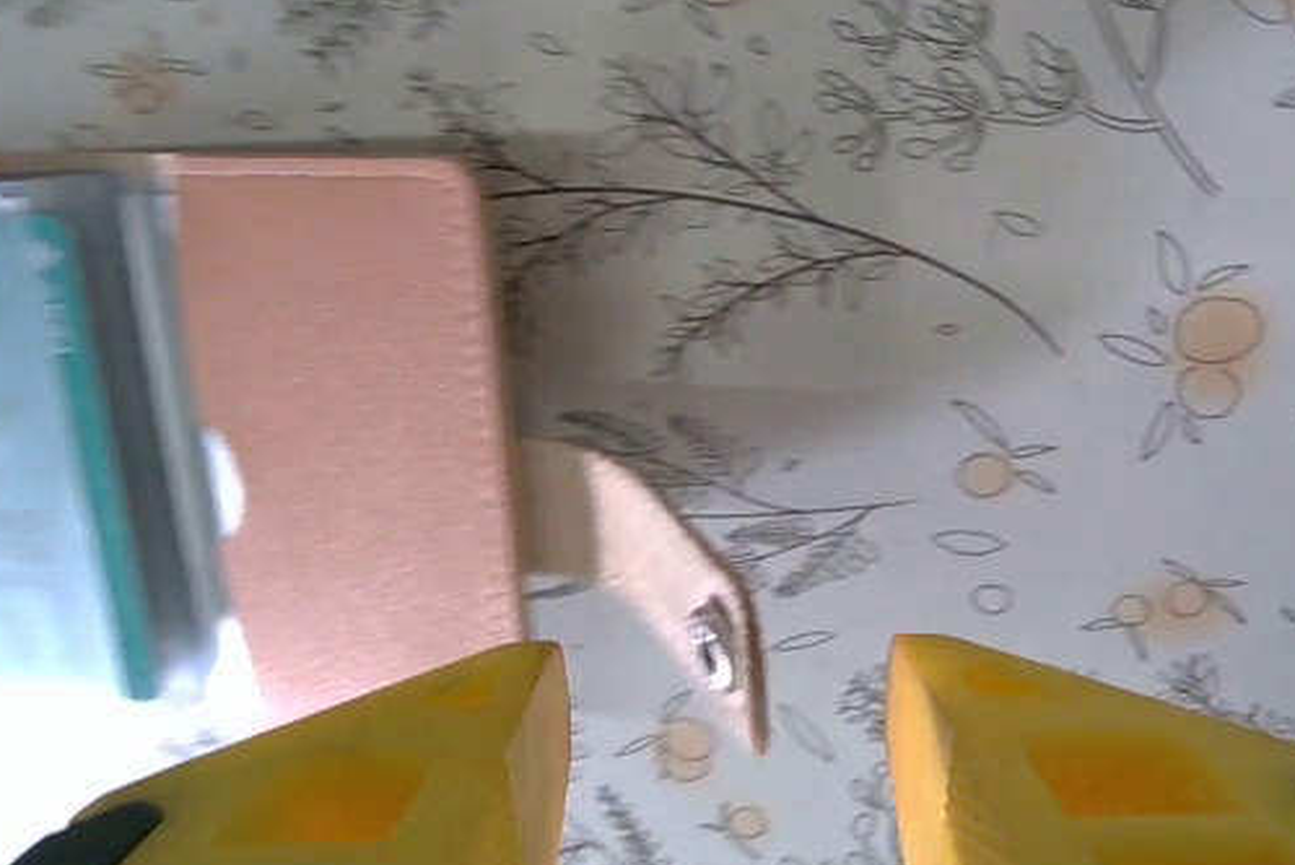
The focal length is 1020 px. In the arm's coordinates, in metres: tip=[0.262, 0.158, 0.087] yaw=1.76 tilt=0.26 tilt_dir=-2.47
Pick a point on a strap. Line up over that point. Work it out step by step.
Strap: pixel (660, 575)
Where the gripper would land: (777, 418)
Offset right in the picture ≈ -0.018 m
Offset up in the picture ≈ -0.021 m
Picture right, in the arm's axes = (cos(yaw), sin(yaw)) = (cos(1.76), sin(1.76)) = (-0.188, 0.982)
Picture up, in the arm's axes = (-sin(yaw), cos(yaw)) = (-0.982, -0.188)
Move = offset right × picture right + offset up × picture up = -0.018 × (-0.188, 0.982) + (-0.021) × (-0.982, -0.188) = (0.024, -0.014) m
Goal = tip + move = (0.262, 0.158) + (0.024, -0.014) = (0.286, 0.144) m
Length of the move = √(0.024² + (-0.014)²) = 0.028 m
Lined up before moving (within 0.02 m)? 0.028 ≥ 0.02, so no
